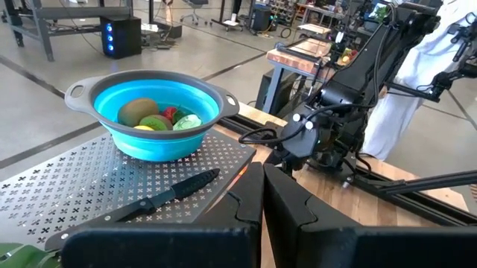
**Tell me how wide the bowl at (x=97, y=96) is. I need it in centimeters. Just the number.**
18.8

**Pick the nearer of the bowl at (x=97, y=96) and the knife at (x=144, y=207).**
knife

